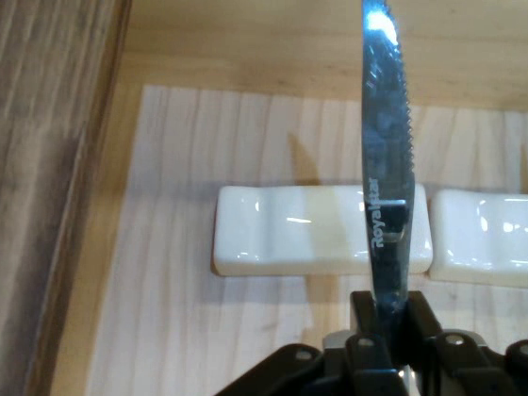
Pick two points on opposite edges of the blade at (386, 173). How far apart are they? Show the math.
True size ≈ 1.4 cm
Edges: (362, 175), (413, 172)
Apparent size = √((413 - 362)² + (175 - 172)²) = 51 px
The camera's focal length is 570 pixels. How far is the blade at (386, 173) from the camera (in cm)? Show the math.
Distance from the camera = focal length · true size / apparent size = 570 · 1.4 / 51 = 15.6 cm
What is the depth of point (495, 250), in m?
0.272
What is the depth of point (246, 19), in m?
0.271
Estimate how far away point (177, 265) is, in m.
0.294
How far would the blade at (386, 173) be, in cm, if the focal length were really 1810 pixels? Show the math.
Distance from the camera = focal length · true size / apparent size = 1810 · 1.4 / 51 = 49.7 cm
